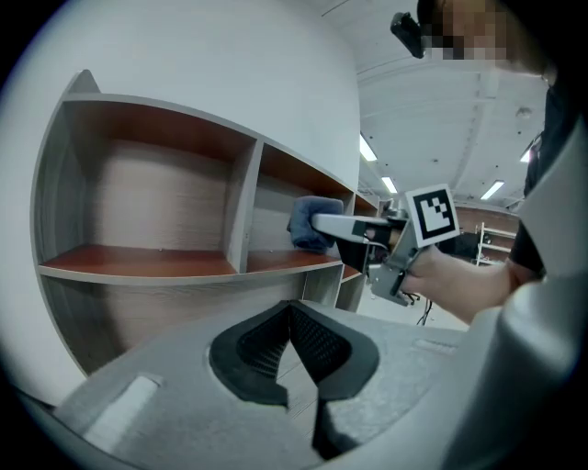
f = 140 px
the upright divider located at [240, 212] depth from viewpoint (cm): 21
depth at pixel [406, 185] (cm): 367
proximity winner pixel [170, 266] vs pixel [213, 157]: pixel [170, 266]
distance from camera to pixel [189, 318] (cm): 26
pixel [299, 289] camera distance (cm): 50
measured depth of pixel [234, 301] (cm): 34
pixel [375, 113] distance to camera (cm): 147
distance from pixel [299, 289] to the upright divider located at [240, 212] (cm): 39
